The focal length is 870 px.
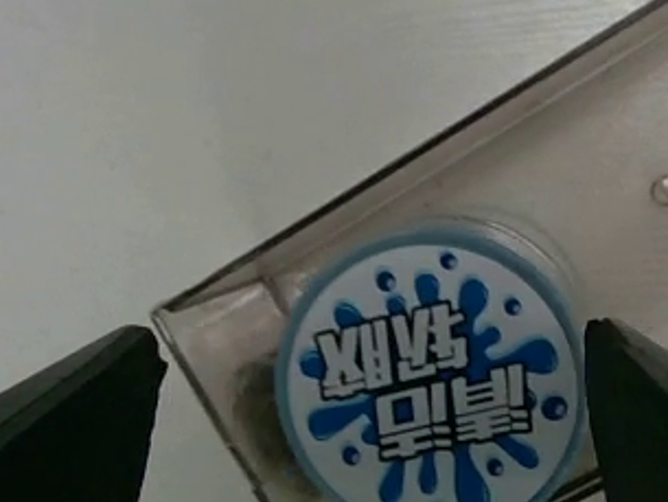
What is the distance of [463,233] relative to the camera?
0.550ft

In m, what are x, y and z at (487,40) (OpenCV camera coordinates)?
(0.042, -0.058, 0.233)

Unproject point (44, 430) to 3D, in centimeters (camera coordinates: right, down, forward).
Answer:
(-3.4, 2.1, 10.6)

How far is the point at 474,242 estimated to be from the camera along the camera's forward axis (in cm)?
16.7

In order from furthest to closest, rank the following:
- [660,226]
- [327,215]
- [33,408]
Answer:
[327,215] → [660,226] → [33,408]

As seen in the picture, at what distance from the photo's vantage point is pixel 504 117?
23.3cm

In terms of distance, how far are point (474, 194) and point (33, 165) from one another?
13.4cm

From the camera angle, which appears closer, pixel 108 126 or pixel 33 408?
pixel 33 408

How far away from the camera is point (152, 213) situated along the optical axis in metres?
0.261

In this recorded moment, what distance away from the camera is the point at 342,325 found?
0.175 metres

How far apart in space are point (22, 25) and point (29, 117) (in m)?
0.028

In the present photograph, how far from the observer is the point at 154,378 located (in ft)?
0.501

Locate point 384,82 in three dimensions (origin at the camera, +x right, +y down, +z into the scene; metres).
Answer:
(0.014, -0.047, 0.241)

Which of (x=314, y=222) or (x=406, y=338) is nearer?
(x=406, y=338)

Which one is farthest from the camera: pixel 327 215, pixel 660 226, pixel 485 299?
pixel 327 215

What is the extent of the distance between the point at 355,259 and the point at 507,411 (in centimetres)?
4.2

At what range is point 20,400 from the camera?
0.362 feet

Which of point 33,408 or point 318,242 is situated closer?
point 33,408

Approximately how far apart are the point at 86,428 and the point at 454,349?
0.250 ft

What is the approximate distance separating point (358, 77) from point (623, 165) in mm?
77

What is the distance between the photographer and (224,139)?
0.254 meters

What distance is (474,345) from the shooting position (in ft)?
0.555
